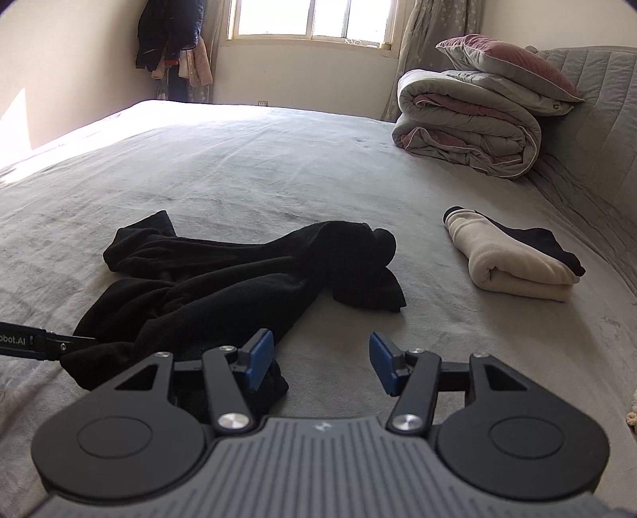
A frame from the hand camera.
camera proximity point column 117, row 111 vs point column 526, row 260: Point column 526, row 260
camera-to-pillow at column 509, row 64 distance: 59.8 centimetres
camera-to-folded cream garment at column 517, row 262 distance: 31.2 centimetres
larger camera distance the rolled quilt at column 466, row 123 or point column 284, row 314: The rolled quilt at column 466, row 123
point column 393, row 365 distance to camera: 9.4 centimetres
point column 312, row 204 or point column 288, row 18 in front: Point column 312, row 204
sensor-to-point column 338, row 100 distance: 213.4 centimetres
